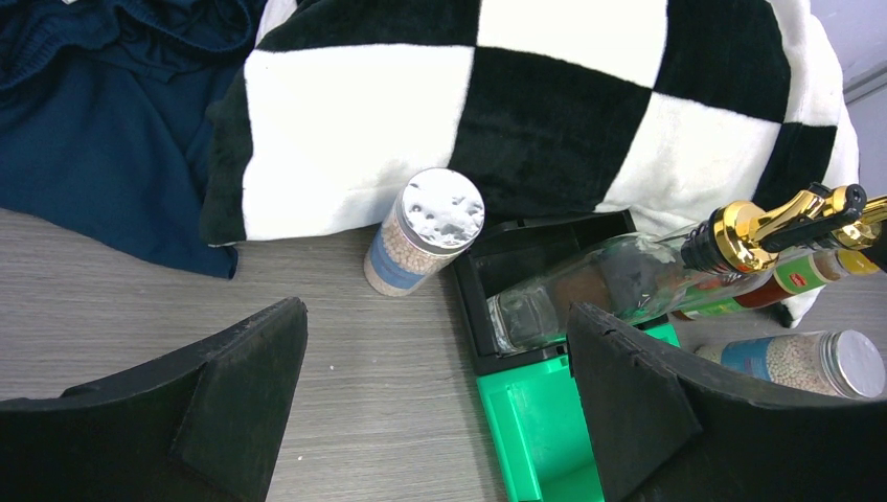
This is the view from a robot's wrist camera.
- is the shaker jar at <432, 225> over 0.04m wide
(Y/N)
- Y
